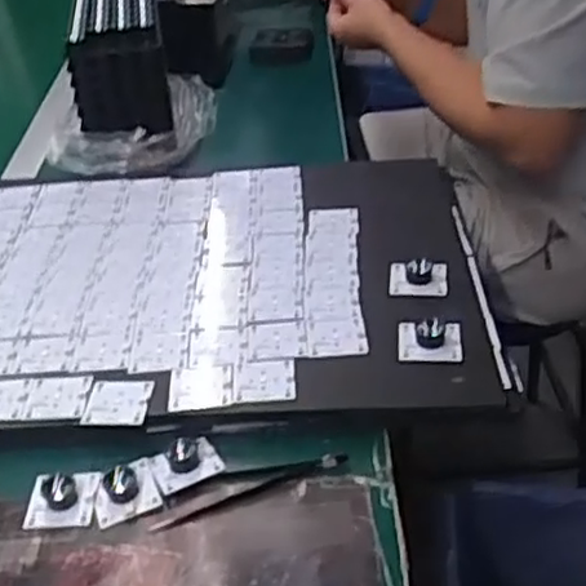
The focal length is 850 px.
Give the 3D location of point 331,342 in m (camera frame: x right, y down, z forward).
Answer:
(0.028, 0.037, 0.630)

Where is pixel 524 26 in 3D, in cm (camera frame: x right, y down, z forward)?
(24.0, -27.6, 88.8)

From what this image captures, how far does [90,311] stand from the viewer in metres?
0.676

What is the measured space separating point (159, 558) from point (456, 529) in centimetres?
66.1

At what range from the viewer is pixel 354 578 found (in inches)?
19.64

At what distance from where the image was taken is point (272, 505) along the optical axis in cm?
54.4

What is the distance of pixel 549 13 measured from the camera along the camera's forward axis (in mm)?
879

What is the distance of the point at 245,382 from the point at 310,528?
0.388 feet

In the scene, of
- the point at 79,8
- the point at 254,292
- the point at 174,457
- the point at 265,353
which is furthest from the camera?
the point at 79,8

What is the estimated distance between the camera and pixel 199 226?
2.549 feet

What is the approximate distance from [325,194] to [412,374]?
26.6 centimetres

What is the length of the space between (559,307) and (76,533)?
0.786 m

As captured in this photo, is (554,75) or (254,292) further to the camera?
(554,75)

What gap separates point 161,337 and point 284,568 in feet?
0.701

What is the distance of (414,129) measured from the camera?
1367 millimetres

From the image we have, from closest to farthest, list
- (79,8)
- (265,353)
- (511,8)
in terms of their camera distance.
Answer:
(265,353)
(511,8)
(79,8)

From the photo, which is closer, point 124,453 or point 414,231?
point 124,453

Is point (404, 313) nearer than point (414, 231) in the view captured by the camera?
Yes

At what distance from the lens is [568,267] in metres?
1.077

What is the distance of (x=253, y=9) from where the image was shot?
4.719 ft

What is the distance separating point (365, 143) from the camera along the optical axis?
4.455 feet

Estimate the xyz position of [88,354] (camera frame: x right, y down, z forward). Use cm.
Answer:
(-15.5, 4.6, 63.7)

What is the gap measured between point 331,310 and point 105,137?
37.3 centimetres
